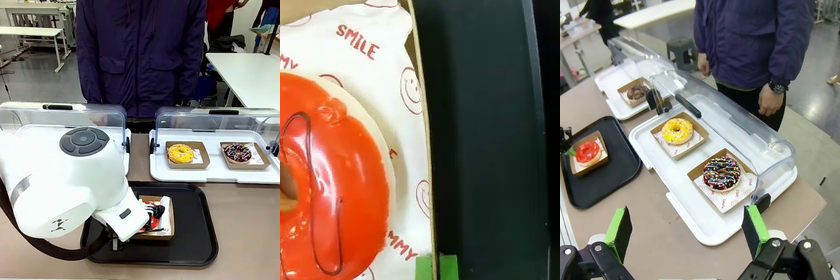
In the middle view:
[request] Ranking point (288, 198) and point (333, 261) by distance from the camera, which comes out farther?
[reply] Comparing how far point (288, 198) and point (333, 261) are from the camera, the farther is point (288, 198).
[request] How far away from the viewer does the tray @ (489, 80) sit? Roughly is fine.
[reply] Along the camera's viewing axis, the tray @ (489, 80) is 6 inches out.
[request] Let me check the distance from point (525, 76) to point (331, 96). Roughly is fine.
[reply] A straight line from point (525, 76) to point (331, 96) would be 3 inches long.
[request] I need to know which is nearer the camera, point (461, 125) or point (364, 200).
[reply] Between point (461, 125) and point (364, 200), the lens is nearest to point (364, 200).
